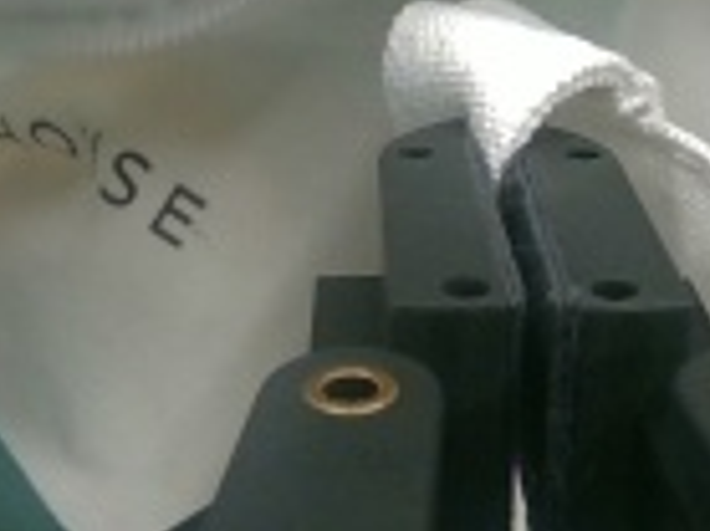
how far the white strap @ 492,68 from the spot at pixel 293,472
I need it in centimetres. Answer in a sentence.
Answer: The white strap @ 492,68 and the spot at pixel 293,472 sit about 6.0 cm from each other.
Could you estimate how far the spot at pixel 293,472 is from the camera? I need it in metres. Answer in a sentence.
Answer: The camera sees the spot at pixel 293,472 at a depth of 0.070 m.
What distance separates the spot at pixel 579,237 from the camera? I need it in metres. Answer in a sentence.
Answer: From the viewpoint of this photo, the spot at pixel 579,237 is 0.091 m away.
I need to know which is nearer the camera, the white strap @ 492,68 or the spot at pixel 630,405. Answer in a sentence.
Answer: When the white strap @ 492,68 and the spot at pixel 630,405 are compared by distance to the camera, the closer is the spot at pixel 630,405.
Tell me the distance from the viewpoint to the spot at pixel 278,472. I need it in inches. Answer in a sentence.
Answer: The z-distance from the camera to the spot at pixel 278,472 is 2.8 in.
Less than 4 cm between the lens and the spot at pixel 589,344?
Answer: no
